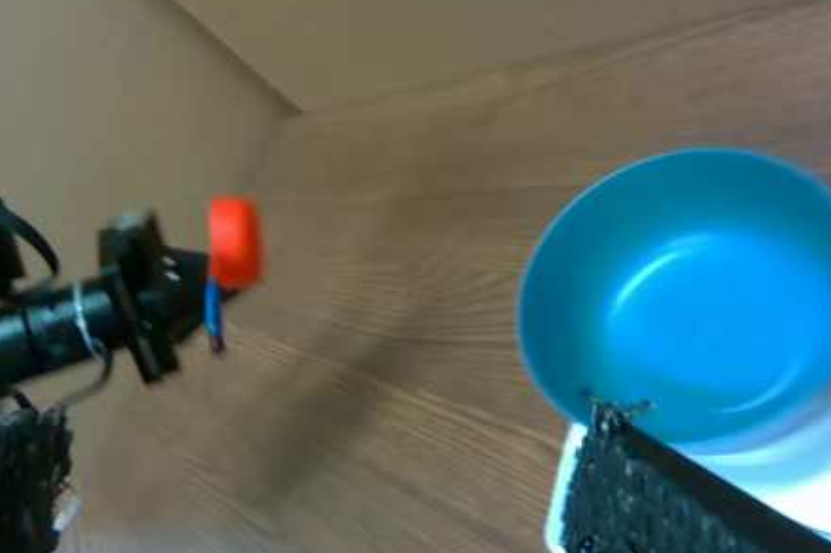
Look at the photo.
Operator: Is the blue bowl at pixel (693,310) right of the gripper or left of it?
Robot: right
Operator: Would you say the white scale at pixel (813,465) is less than 10 cm from the gripper's fingertips? (Y/N)
Robot: N
Operator: i need the depth for the blue bowl at pixel (693,310)
Robot: about 35.4 cm
